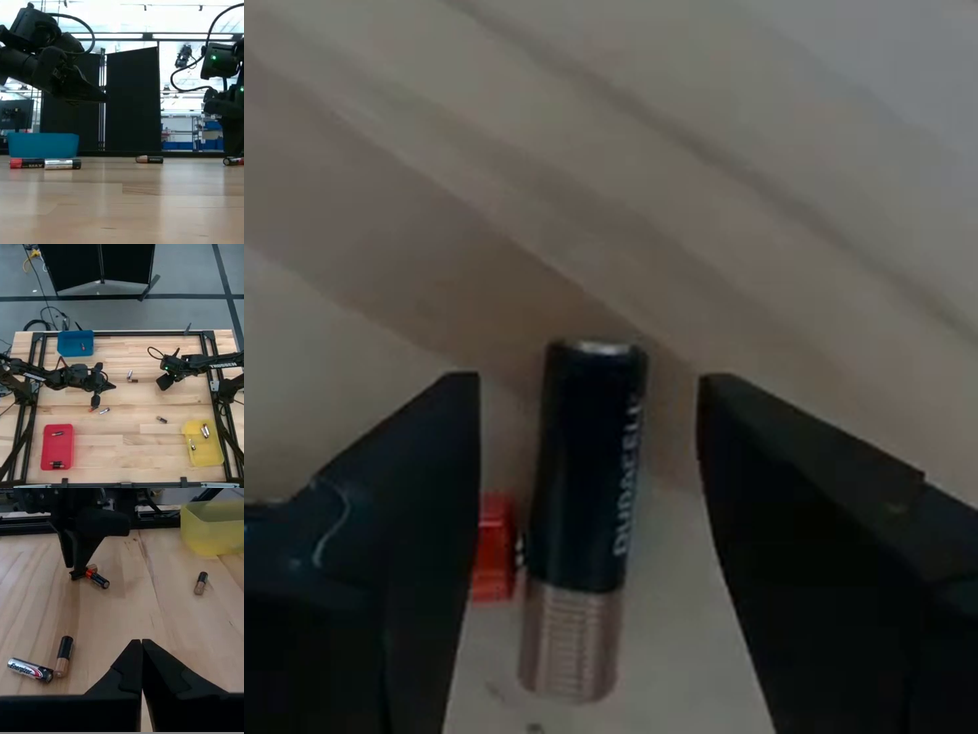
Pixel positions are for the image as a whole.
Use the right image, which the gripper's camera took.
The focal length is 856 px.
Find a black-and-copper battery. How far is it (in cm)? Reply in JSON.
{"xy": [587, 498], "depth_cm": 11.3}
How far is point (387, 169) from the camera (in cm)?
12.6
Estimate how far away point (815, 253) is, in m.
0.120
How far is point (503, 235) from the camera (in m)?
0.125
